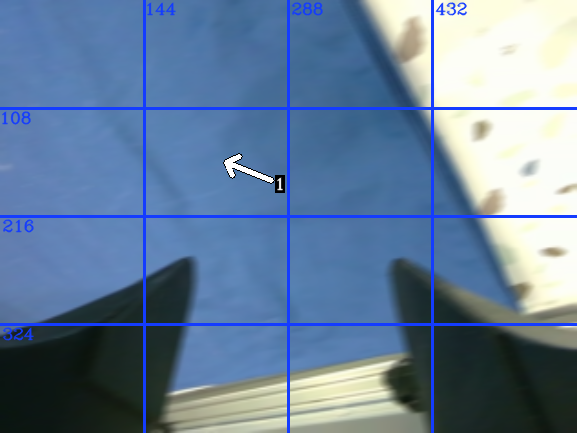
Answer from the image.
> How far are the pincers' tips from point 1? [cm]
12.7
